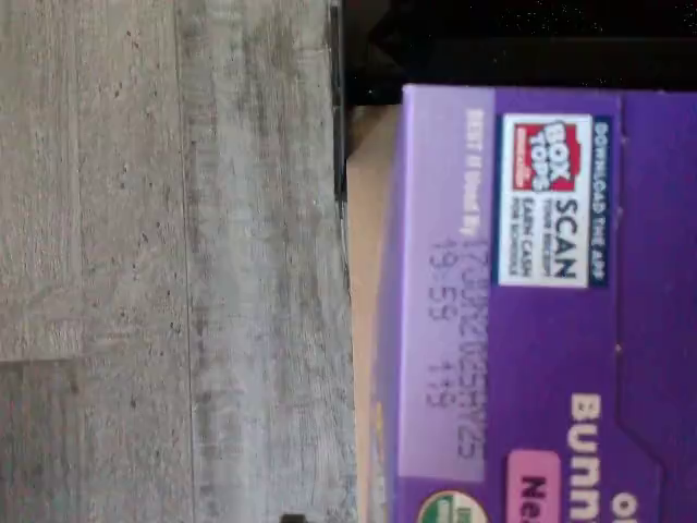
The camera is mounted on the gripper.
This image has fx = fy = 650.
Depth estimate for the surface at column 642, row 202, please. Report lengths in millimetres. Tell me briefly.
Looks like 94 millimetres.

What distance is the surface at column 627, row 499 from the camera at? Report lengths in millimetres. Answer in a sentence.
The surface at column 627, row 499 sits about 92 millimetres away.

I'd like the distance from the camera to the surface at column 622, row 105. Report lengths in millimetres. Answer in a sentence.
I'd say 95 millimetres.

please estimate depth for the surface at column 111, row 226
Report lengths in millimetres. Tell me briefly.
Approximately 365 millimetres.

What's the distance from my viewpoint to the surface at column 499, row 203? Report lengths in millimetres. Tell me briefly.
Looks like 94 millimetres.

